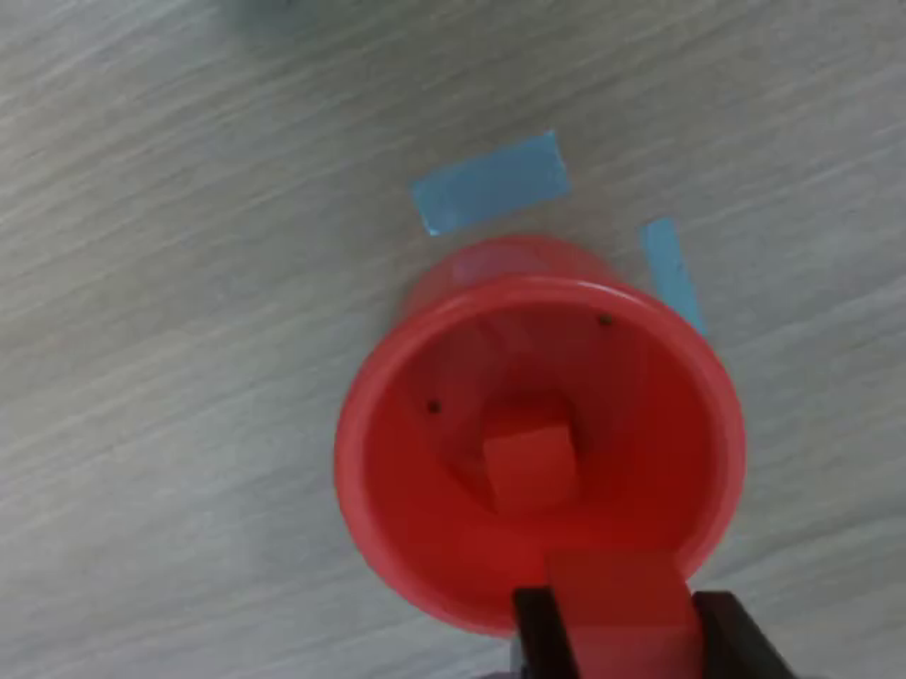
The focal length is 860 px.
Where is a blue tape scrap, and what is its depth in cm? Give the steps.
Position in the image: (476, 190)
Edges: (419, 209), (562, 161)
Apparent span = sqrt((562 - 419)^2 + (209 - 161)^2) = 151 px
Real span: about 4.4 cm
Distance from the camera = focal length * real span / apparent span = 860 * 4.4 / 151 = 25.1 cm
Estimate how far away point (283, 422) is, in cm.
27.7
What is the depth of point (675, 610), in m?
0.147
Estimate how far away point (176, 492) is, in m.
0.286
